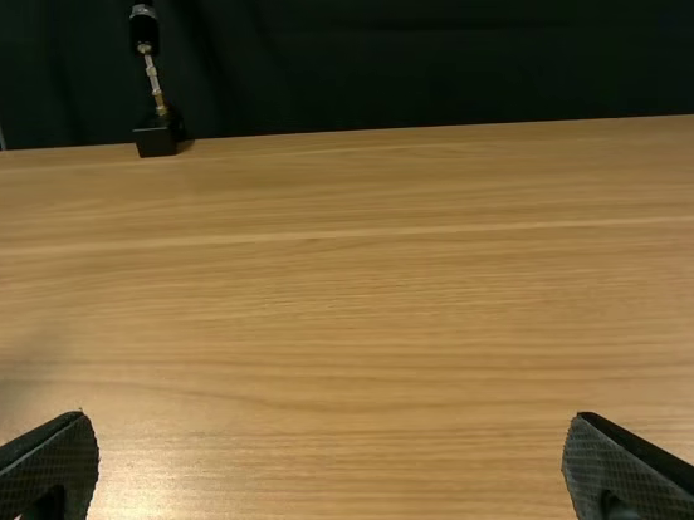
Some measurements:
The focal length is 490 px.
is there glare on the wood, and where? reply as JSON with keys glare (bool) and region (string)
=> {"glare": true, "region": "lower left"}
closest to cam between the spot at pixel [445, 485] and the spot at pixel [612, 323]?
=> The spot at pixel [445, 485]
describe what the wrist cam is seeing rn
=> A mostly bare wood-grain surface fills the view, with dark fabric behind its far edge. A small black block with a thin metallic rod rising from it sits at the back left. Two dark textured gripper fingertips poke in at the bottom corners.
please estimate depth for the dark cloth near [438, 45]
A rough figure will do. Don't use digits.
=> Sixty-three centimetres
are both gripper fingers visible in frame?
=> Yes, both are.
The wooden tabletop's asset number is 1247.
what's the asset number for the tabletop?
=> The tabletop's asset number is 1247.
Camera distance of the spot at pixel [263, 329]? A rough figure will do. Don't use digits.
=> Thirty-three centimetres
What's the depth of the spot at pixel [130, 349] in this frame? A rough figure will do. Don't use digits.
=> Thirty-two centimetres
